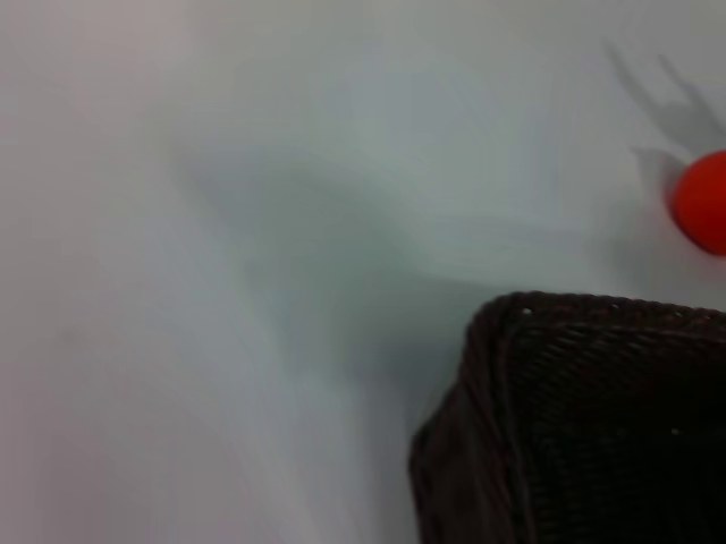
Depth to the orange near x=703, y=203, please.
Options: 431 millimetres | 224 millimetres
431 millimetres
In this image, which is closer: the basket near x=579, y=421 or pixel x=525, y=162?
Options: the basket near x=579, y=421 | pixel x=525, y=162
the basket near x=579, y=421
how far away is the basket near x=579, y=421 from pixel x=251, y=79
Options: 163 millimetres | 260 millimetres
260 millimetres
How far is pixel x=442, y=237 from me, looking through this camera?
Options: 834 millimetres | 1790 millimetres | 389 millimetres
389 millimetres
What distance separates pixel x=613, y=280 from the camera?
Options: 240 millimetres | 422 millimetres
422 millimetres
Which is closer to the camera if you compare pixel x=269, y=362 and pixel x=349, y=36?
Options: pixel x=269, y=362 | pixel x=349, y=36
pixel x=269, y=362
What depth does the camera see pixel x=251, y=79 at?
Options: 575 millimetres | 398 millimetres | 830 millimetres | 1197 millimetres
398 millimetres
